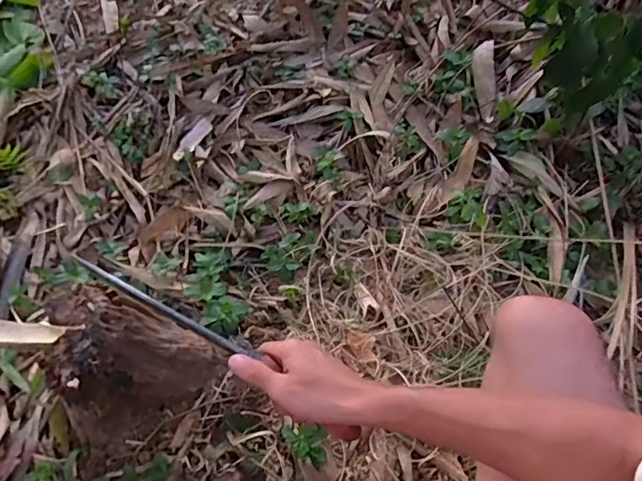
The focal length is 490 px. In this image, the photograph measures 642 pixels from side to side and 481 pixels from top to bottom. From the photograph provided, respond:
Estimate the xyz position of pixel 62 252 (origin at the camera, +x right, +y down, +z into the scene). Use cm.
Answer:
(-49.0, 2.2, 95.6)

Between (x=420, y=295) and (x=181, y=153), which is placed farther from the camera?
(x=181, y=153)

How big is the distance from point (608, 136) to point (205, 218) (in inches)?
34.99

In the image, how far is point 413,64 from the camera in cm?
116.1

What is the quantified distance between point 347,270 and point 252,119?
0.43 metres

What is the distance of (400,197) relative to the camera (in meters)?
1.00

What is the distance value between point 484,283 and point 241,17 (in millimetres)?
912

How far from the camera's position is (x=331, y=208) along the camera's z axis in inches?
38.12

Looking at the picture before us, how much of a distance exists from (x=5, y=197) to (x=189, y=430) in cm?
57.7

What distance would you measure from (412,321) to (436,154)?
1.311 ft

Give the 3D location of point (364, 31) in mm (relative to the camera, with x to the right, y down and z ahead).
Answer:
(111, -525, 1228)

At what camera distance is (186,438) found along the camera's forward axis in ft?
2.30

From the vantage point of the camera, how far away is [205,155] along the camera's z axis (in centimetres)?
102.8

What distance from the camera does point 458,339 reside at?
817 millimetres

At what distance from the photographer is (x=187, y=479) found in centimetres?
68.4

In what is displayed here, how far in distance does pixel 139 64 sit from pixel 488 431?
109.4 cm

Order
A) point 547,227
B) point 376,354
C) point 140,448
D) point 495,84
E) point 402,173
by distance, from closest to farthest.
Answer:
1. point 140,448
2. point 376,354
3. point 547,227
4. point 402,173
5. point 495,84

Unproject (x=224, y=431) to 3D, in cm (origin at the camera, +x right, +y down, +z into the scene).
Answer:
(-13.4, 26.8, 69.6)

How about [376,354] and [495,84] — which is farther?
[495,84]

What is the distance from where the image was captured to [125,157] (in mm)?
1045

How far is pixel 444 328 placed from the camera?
2.752 ft

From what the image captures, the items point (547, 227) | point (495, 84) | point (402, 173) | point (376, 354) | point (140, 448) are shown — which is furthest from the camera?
point (495, 84)

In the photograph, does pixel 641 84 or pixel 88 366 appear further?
pixel 641 84
